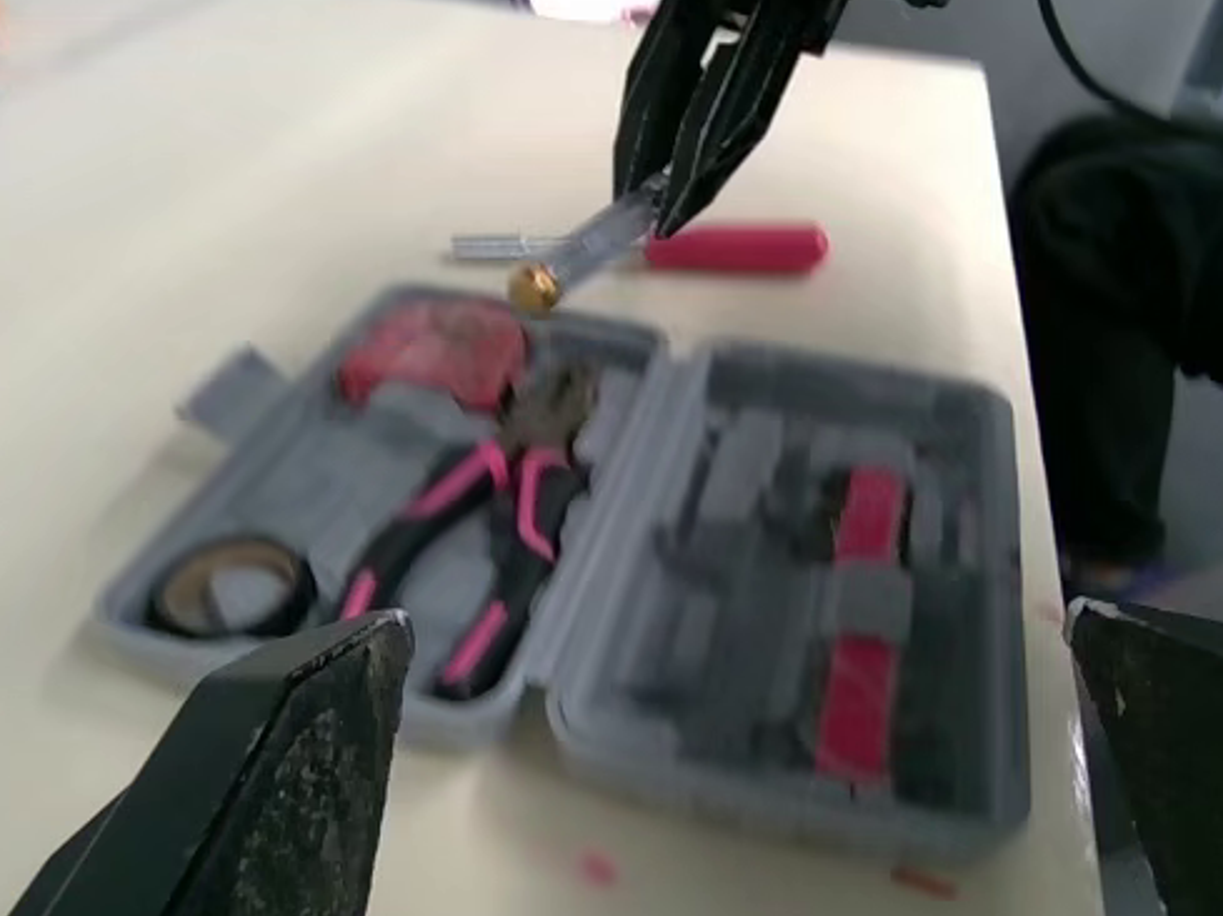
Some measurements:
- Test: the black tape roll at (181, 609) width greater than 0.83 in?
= yep
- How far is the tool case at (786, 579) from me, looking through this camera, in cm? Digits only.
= 29.7
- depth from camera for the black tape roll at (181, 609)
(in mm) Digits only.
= 267
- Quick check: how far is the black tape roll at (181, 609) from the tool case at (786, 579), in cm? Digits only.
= 17.2
